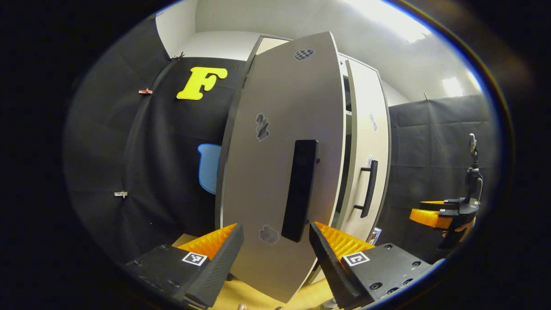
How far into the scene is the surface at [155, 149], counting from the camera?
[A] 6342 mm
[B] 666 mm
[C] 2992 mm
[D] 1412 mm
[B]

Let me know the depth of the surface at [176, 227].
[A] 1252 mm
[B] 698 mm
[B]

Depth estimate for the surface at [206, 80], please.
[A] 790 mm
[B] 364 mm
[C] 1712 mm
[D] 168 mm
[A]

